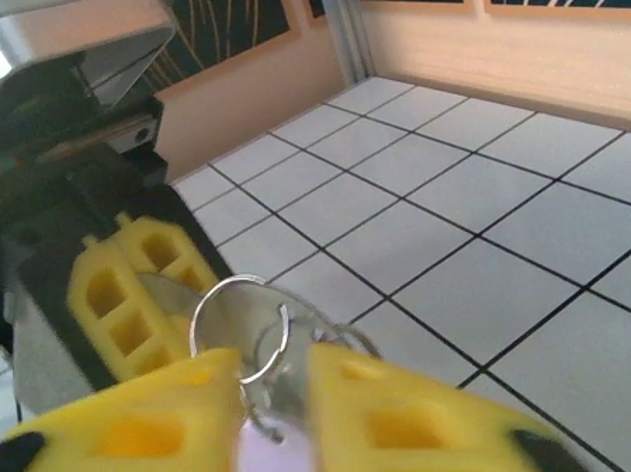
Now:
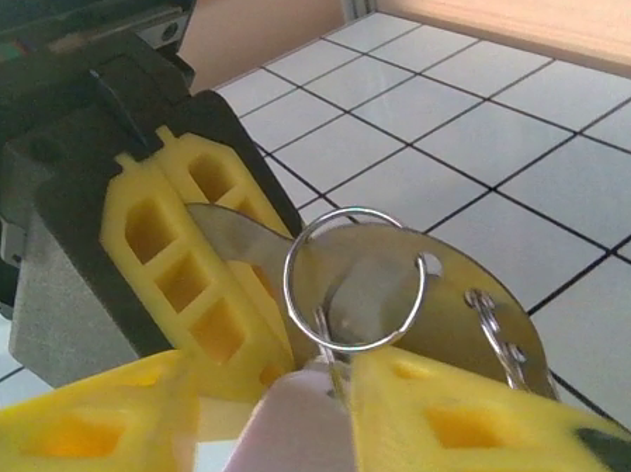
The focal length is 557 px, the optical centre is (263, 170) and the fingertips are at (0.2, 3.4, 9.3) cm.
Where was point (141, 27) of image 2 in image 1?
[117, 134]
